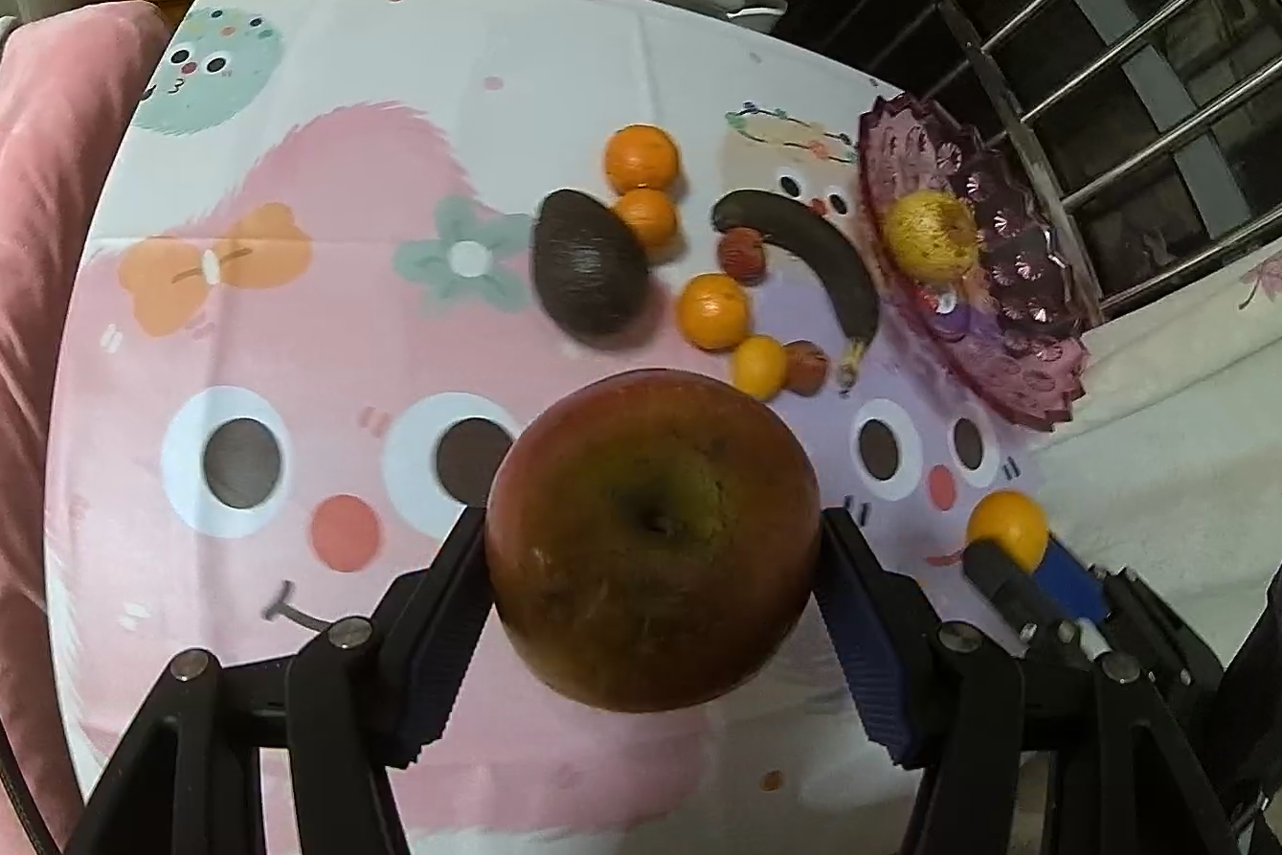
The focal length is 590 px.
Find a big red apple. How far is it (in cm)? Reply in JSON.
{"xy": [654, 539], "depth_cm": 8.5}
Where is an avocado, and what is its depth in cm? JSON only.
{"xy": [586, 277], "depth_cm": 25.8}
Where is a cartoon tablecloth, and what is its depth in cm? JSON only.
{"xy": [346, 180], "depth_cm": 27.3}
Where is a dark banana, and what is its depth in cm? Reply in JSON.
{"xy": [837, 263], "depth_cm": 36.1}
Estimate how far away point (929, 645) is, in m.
0.07
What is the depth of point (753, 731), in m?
0.27
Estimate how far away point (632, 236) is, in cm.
27.3
